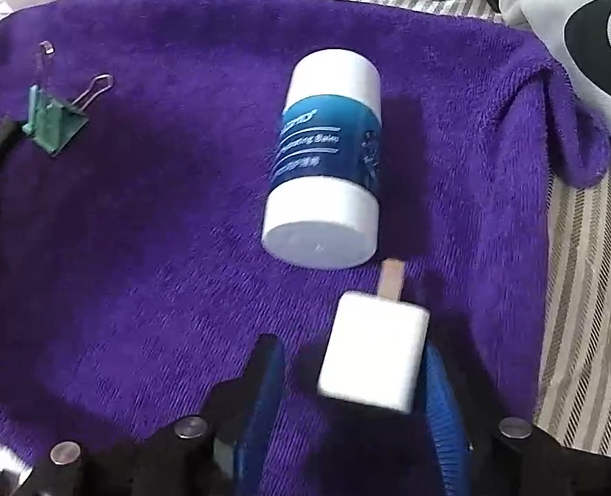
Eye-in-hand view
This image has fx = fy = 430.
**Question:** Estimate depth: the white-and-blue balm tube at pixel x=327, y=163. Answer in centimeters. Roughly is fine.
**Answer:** 13 cm.

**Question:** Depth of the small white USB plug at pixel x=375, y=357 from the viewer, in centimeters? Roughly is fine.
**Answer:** 11 cm.

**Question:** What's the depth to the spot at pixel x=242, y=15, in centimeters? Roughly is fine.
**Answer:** 18 cm.

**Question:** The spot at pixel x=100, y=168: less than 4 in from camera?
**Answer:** Nope.

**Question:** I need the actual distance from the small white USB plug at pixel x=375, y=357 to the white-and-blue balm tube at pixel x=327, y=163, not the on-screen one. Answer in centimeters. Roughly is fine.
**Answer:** 6 cm.

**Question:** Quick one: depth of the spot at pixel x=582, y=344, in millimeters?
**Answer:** 130 mm.

